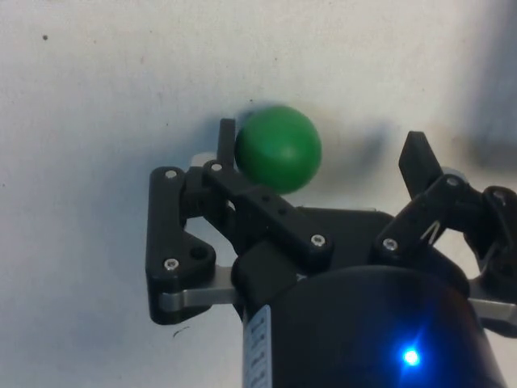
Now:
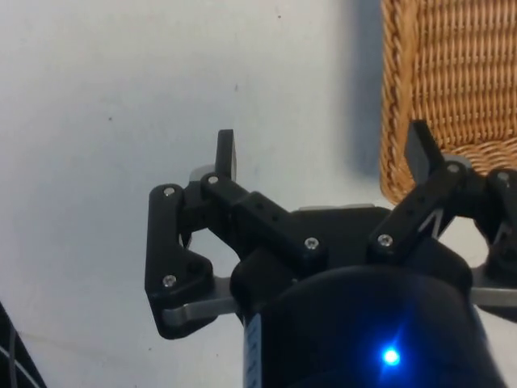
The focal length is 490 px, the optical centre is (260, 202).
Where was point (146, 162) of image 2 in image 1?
[106, 128]
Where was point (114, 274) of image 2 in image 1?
[43, 312]
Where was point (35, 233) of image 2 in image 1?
out of view
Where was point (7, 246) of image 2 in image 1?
out of view
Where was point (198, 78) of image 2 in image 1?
out of view
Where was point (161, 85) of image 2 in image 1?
out of view
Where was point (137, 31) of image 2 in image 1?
out of view
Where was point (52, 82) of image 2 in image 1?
out of view
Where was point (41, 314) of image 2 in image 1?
out of view
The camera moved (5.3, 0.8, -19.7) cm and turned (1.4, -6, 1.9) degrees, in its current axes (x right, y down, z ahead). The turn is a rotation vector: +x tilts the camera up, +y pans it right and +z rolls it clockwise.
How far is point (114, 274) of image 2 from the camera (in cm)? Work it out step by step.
In image 1: (43, 312)
Lens distortion: small
With the camera's turn undone = (43, 312) rotated by (-1.4, 6, -1.9) degrees = (105, 326)
Parallax in y = 326 - 274 = 52 px
Pixels from centre = 326 - 202 = 124 px
Depth = (focal length · move down - pixels from centre · move ahead) / parallax = (490 · 0.8 - 124 · (-19.7)) / 52 = (392 - (-2442.8)) / 52 = 2834.8 / 52 = 54.5 cm
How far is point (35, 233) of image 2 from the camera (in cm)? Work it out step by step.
In image 1: out of view, so can't triangulate
Estimated depth ≈ 50.5 cm
